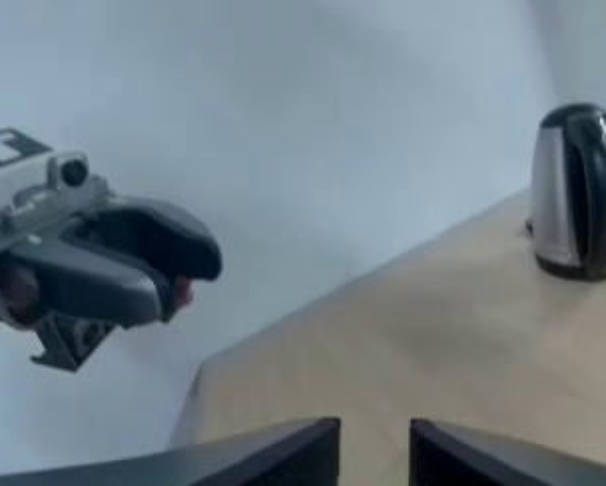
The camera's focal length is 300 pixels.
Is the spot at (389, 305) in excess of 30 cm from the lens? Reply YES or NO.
YES
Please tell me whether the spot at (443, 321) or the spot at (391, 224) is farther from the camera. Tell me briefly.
the spot at (391, 224)
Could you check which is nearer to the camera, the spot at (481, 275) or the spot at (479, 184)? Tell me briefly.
The spot at (481, 275) is the nearer one.
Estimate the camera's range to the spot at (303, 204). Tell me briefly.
59.4 cm from the camera.
